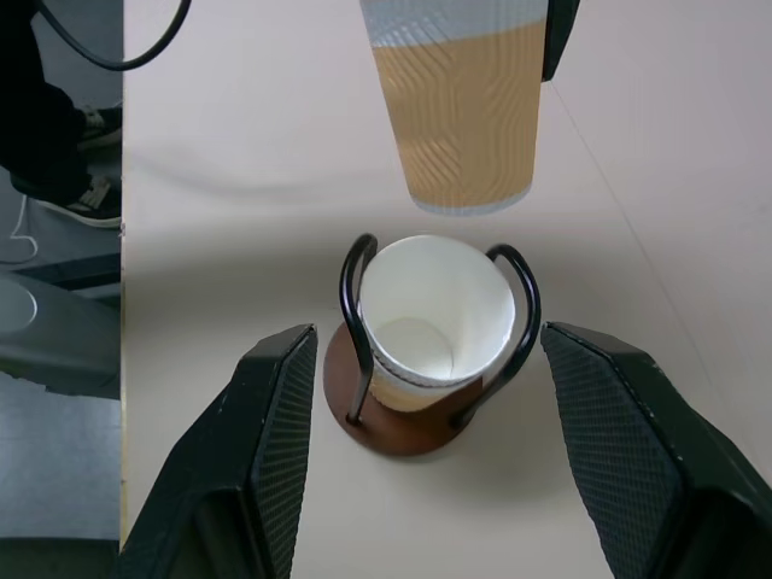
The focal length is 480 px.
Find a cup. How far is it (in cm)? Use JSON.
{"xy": [460, 63], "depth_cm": 13.8}
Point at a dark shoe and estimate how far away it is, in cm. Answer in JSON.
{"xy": [103, 132], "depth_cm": 123.6}
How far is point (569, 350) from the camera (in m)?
0.094
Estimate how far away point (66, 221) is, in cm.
117.3
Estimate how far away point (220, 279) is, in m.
0.347
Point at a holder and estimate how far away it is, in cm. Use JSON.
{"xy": [387, 431], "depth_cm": 30.6}
